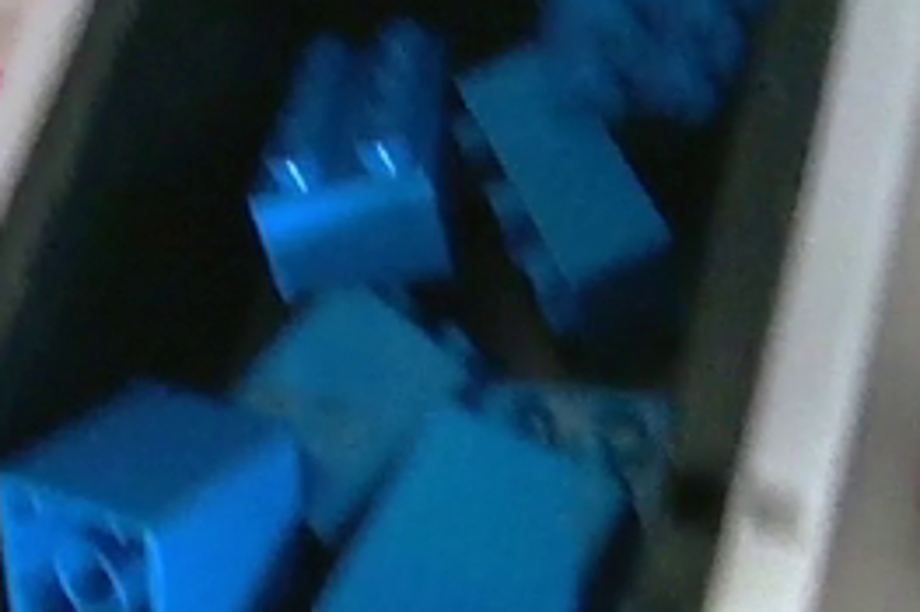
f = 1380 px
Q: In this photo, which way should my eyes move to go from the long blue studded plastic brick at [348, 211] to the blue lego at [152, 519], right or left?
[A] right [B] left
A: B
Q: If the image were rotated 90 degrees counterclockwise, would the blue lego at [152, 519] be above or below the long blue studded plastic brick at [348, 211]?
[A] above [B] below
A: B
